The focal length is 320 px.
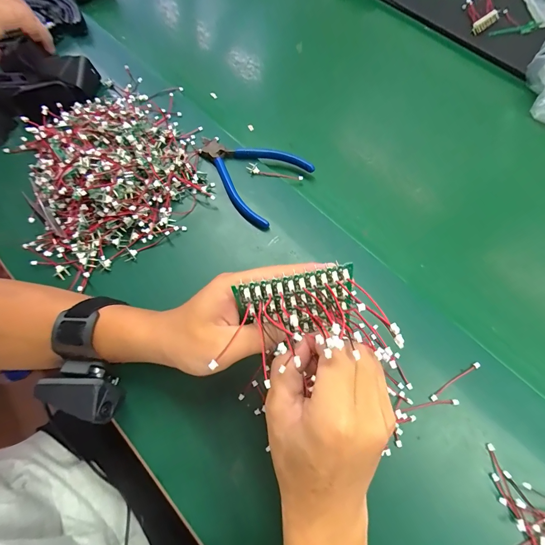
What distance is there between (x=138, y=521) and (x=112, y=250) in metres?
0.32

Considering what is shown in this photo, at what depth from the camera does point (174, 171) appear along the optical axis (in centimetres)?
37.0

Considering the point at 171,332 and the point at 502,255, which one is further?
the point at 502,255

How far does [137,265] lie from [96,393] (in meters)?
0.15

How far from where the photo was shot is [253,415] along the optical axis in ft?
0.95

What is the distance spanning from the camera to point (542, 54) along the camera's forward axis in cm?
45.5

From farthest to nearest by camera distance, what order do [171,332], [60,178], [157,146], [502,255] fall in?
[502,255] > [157,146] > [60,178] > [171,332]

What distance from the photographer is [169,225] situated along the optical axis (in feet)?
1.19

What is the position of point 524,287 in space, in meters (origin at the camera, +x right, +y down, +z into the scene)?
(0.430, 0.026, 0.550)

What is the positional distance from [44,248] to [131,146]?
0.15 meters

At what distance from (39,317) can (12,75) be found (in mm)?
352

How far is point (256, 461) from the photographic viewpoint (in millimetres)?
274

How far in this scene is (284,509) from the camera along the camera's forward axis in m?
0.20

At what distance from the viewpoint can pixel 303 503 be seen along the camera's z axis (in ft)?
0.62

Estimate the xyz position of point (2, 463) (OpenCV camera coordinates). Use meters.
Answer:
(-0.318, 0.226, 0.380)

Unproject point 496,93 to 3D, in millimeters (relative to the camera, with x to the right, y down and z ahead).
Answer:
(349, -280, 502)

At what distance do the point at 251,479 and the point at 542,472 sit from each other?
0.24m

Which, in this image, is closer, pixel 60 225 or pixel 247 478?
pixel 247 478

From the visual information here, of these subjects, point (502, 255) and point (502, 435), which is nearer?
point (502, 435)

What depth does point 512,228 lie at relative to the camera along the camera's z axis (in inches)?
21.55

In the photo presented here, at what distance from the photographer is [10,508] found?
0.936 ft

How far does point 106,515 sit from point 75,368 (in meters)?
0.24

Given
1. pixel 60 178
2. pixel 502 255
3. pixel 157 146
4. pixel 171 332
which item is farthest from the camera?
pixel 502 255
